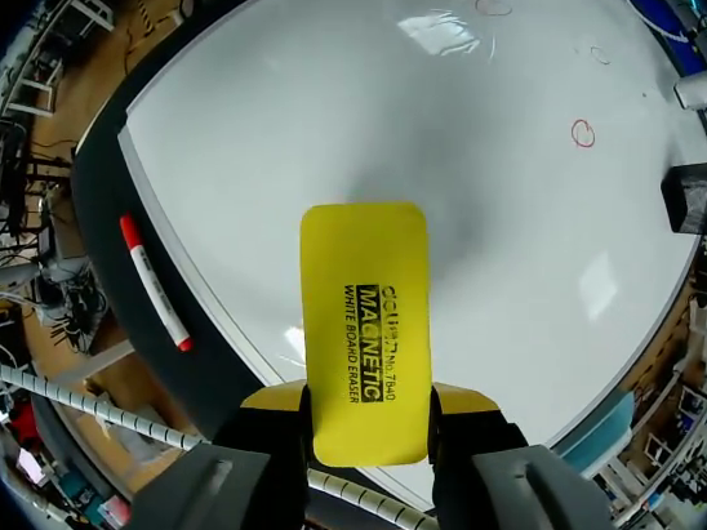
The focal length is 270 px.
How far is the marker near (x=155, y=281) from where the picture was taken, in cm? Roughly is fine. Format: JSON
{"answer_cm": 20}
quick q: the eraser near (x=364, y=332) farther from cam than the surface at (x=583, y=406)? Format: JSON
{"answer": false}
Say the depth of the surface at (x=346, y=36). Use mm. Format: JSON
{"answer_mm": 167}
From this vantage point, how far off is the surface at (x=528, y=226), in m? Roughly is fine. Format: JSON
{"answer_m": 0.18}
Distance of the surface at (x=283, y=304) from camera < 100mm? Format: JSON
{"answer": false}
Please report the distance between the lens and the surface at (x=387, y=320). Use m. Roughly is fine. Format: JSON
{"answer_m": 0.09}
